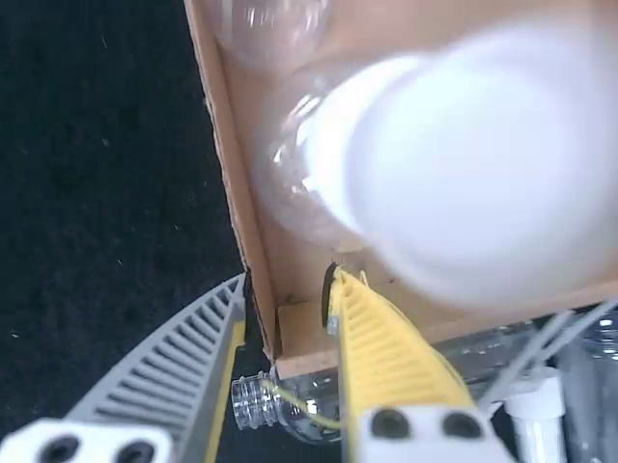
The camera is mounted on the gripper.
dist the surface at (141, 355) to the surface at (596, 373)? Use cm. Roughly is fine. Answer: 19 centimetres.
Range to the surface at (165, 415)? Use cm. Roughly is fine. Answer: 8 centimetres.
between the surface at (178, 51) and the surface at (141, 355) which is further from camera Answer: The surface at (178, 51).
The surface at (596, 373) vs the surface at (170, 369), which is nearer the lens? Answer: The surface at (170, 369).
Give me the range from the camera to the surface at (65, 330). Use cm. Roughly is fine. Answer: 19 centimetres.
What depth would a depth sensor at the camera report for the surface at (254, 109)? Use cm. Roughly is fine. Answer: 18 centimetres.
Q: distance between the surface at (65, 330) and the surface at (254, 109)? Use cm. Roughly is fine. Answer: 12 centimetres.
